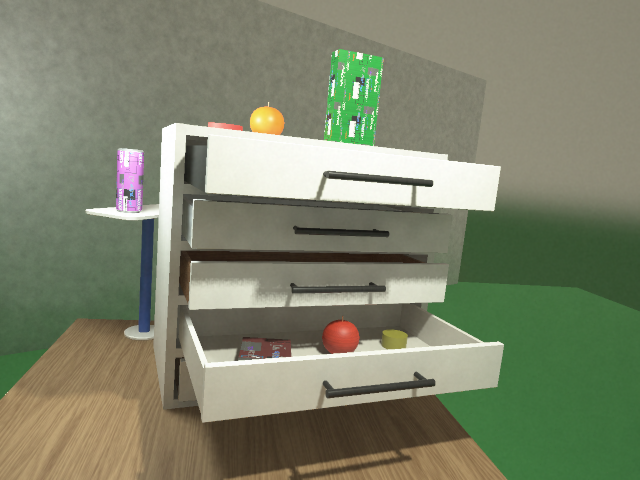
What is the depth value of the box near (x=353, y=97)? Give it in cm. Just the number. 88.5
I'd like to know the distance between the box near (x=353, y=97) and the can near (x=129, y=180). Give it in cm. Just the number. 49.4
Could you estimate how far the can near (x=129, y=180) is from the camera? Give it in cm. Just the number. 99.4
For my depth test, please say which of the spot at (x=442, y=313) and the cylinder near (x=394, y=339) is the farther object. spot at (x=442, y=313)
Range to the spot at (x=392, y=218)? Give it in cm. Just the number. 84.3
